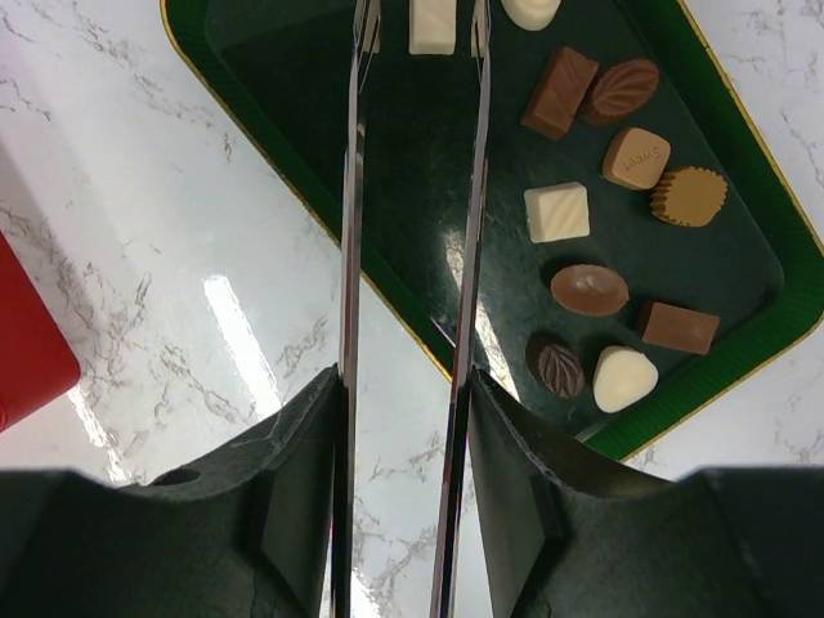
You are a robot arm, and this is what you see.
Depth estimate for the dark green tray, please. (in centimetres) Tell me briefly.
=> Depth: 23.2 centimeters.
How far back from the lens is the dark brown chocolate seen at x=554, y=366? (in centimetres) Tell me briefly.
=> Somewhere near 25.5 centimeters.
teleop here, will the dark brown chocolate seen at x=554, y=366 fit between the pads at 1.1 centimeters open?
=> no
In the real world, how wide is the cream-white chocolate seen at x=625, y=380? (in centimetres) Tell me briefly.
=> I'd put it at 3.2 centimeters.
Give me the longest visible dimension of the dark brown chocolate seen at x=554, y=366. (in centimetres) Tell me briefly.
=> I'd guess 3.6 centimeters.
how far away is the dark green tray seen at x=273, y=58 from the cream-white chocolate seen at x=625, y=380
(in centimetres) Tell me briefly.
=> Straight line: 23.1 centimeters.
